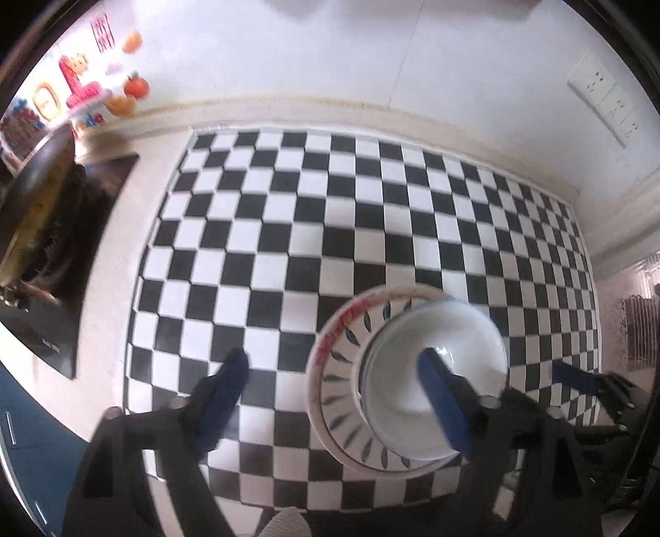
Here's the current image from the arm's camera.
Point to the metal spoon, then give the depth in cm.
I can't tell, because I don't see any metal spoon.
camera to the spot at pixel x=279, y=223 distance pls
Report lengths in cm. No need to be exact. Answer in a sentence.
In this image, the depth of the spot at pixel x=279, y=223 is roughly 32 cm.
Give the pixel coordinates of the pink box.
The camera can't see the pink box from here.
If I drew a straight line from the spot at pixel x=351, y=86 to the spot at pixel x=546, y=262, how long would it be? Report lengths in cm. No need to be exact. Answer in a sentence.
Between the spot at pixel x=351, y=86 and the spot at pixel x=546, y=262, the distance is 49 cm.
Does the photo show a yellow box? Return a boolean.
false
